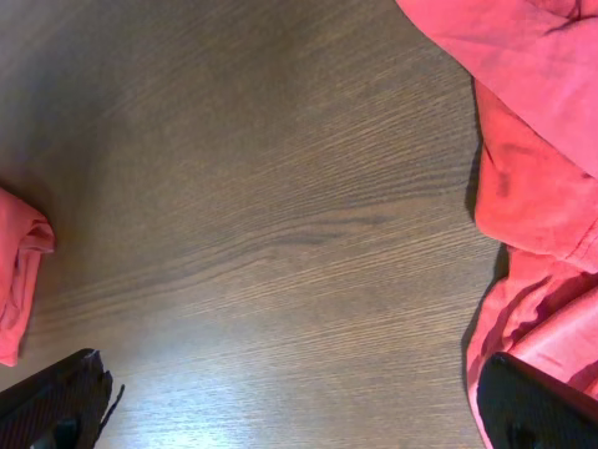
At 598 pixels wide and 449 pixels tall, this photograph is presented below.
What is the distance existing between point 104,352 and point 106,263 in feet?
0.340

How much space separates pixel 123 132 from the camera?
0.374 metres

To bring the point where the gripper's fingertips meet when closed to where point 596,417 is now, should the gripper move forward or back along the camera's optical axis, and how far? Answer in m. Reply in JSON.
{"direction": "back", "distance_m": 0.031}

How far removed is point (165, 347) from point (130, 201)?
0.487ft

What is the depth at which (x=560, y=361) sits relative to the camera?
0.869 feet

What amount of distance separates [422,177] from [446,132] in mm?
33

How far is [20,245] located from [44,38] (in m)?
0.213

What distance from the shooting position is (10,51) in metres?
0.414

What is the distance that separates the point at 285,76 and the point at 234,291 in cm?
18.5

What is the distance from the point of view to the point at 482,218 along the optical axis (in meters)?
0.264

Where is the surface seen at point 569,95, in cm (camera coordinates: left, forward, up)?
(-15.7, 23.4, 7.5)

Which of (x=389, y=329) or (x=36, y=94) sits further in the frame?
(x=36, y=94)

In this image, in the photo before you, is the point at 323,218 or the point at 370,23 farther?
the point at 323,218

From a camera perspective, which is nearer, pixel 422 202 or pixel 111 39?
pixel 422 202

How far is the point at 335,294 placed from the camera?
0.322m

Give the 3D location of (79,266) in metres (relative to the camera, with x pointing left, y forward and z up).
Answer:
(0.236, 0.429, -0.045)

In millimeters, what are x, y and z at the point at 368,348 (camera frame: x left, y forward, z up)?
(-54, 319, -98)

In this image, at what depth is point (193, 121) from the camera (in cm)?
34.3

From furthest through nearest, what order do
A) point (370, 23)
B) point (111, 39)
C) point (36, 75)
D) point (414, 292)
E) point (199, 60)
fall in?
point (36, 75) → point (111, 39) → point (199, 60) → point (414, 292) → point (370, 23)

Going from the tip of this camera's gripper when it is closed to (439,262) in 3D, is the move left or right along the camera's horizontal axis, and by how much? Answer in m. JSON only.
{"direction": "right", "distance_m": 0.101}

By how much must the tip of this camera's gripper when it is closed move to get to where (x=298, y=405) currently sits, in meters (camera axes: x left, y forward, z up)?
(-0.001, 0.259, -0.124)

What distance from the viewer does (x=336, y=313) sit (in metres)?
0.324

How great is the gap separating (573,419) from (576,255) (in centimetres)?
21.9

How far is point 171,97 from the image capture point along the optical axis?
348mm

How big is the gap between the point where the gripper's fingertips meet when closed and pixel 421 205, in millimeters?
214

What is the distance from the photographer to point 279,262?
336 millimetres

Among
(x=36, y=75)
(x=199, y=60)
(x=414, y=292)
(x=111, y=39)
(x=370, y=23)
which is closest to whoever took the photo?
(x=370, y=23)
